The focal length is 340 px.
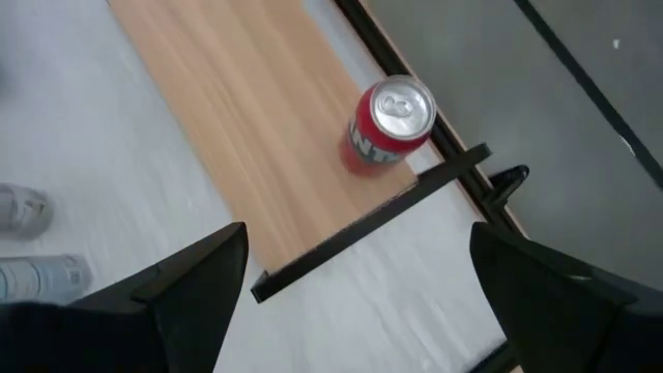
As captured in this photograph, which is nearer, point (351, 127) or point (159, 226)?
point (351, 127)

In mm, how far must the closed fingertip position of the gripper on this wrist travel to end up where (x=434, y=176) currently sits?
160

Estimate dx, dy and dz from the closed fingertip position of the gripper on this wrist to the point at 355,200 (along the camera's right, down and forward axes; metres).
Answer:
(0.017, -0.002, 0.270)

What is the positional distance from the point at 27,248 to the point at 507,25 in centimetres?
177.2

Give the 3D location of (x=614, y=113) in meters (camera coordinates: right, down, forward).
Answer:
(1.250, -0.320, 1.470)

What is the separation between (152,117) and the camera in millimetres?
413

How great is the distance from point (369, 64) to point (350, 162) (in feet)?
0.52

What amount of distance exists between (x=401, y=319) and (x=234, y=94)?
1.086 ft

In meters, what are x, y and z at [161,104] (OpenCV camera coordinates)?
(-0.212, -0.102, 0.417)

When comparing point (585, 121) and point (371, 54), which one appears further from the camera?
point (585, 121)

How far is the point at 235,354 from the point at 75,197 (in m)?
0.26

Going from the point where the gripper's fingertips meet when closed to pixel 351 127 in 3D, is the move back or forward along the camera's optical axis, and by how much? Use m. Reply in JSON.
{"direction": "forward", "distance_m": 0.205}

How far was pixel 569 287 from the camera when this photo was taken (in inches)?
2.80

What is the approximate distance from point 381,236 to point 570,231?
4.273ft

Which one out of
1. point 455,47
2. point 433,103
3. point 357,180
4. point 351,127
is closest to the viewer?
point 433,103

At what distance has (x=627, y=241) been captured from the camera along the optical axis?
1370 mm

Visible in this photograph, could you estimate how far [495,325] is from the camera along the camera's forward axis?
16.62 inches

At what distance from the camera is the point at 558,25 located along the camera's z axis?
59.55 inches

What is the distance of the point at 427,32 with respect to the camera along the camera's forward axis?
143.0 cm

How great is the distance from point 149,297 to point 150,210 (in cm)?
37.7

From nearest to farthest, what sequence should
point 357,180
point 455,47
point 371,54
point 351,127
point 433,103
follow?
point 433,103, point 351,127, point 357,180, point 371,54, point 455,47

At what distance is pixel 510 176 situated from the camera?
17.05 inches

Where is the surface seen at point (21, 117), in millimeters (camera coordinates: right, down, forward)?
(-364, -80, 392)

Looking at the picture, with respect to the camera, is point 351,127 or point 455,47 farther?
point 455,47

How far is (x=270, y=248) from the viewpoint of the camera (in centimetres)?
35.9

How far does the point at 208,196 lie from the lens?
1.327 ft

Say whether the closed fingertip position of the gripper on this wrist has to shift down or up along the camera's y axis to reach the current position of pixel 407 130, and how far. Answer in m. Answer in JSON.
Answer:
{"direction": "up", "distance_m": 0.063}
